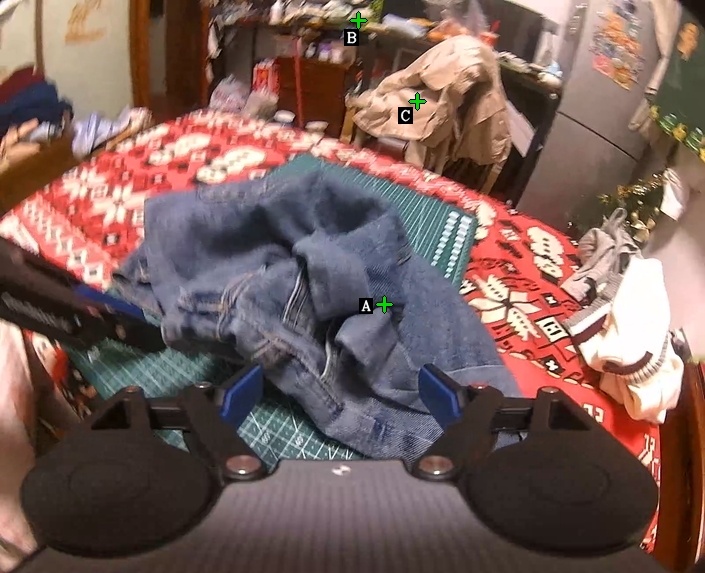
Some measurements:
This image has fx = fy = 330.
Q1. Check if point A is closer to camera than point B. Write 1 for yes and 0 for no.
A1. 1

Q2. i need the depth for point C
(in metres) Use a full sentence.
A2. From the lens, point C is about 0.967 meters away.

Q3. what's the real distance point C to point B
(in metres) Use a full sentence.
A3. A string stretched from point C to point B would measure 0.954 meters.

